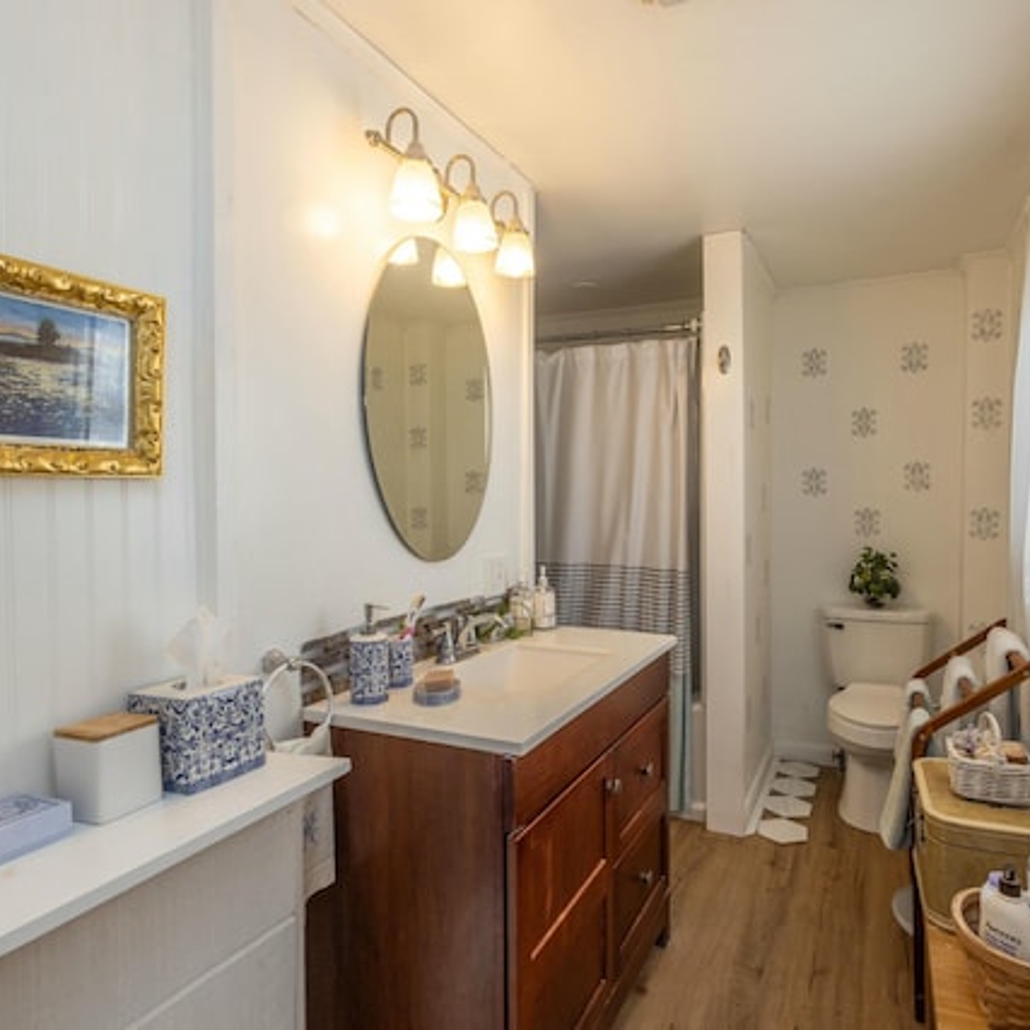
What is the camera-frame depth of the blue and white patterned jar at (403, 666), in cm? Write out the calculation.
Opposite edges: (402, 635), (402, 688)
True span across the line of sight ≈ 11.5 cm
Span in the image = 688 − 635 = 53 px
Focal length ≈ 690 px
Depth = focal length × true span / span in the image = 690 × 11.5 / 53 = 149.7 cm
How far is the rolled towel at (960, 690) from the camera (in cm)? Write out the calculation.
Opposite edges: (958, 655), (946, 735)
True span across the line of sight ≈ 24.7 cm
Span in the image = √((958 − 946)² + (735 − 655)²) = 81 px
Depth = focal length × true span / span in the image = 690 × 24.7 / 81 = 210.4 cm
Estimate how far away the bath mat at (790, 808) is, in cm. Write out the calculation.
Opposite edges: (793, 761), (779, 844)
True span across the line of sight ≈ 35.6 cm
Span in the image = √((793 − 779)² + (844 − 761)²) = 84 px
Depth = focal length × true span / span in the image = 690 × 35.6 / 84 = 292.4 cm
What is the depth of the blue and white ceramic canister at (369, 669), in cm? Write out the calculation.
Opposite edges: (369, 632), (369, 706)
True span across the line of sight ≈ 14.8 cm
Span in the image = 706 − 632 = 74 px
Depth = focal length × true span / span in the image = 690 × 14.8 / 74 = 138.0 cm
